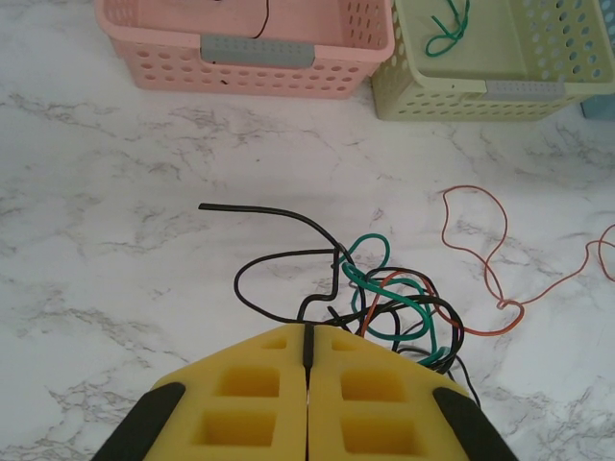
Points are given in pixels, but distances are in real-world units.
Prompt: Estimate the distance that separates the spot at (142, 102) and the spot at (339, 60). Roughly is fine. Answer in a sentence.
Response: The Euclidean distance from the spot at (142, 102) to the spot at (339, 60) measures 17 centimetres.

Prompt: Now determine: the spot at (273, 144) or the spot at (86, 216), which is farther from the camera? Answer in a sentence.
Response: Given the spot at (273, 144) and the spot at (86, 216), the farther one from the lens is the spot at (273, 144).

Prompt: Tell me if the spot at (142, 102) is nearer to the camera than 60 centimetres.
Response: yes

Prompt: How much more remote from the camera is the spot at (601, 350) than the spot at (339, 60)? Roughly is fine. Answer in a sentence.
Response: Seen from the camera, the spot at (601, 350) lies further off than the spot at (339, 60) by about 9 centimetres.

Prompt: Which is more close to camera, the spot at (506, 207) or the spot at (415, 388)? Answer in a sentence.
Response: In the depth comparison of the spot at (506, 207) and the spot at (415, 388), the closer one is the spot at (415, 388).

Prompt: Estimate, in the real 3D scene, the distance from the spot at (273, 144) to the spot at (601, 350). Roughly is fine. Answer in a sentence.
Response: The segment joining the spot at (273, 144) and the spot at (601, 350) has a length of 38 centimetres.

